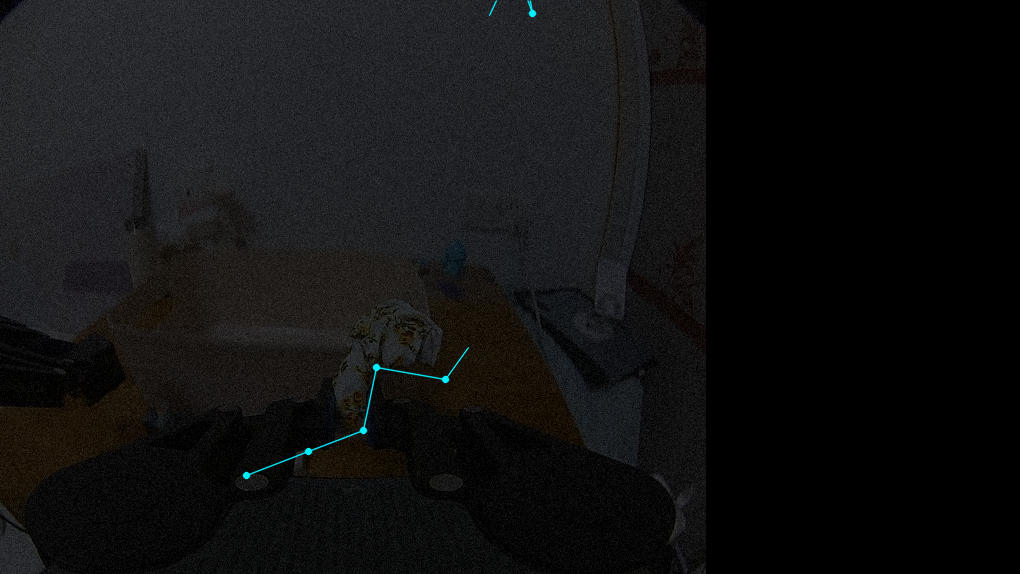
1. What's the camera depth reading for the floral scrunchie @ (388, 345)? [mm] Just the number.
125
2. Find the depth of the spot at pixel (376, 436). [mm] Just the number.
94
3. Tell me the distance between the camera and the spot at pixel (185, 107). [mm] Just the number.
596
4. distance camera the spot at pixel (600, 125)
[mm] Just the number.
510
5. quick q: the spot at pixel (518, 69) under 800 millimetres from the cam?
yep
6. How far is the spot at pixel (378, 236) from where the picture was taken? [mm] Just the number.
717
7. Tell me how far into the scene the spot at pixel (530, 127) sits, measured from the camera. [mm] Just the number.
553
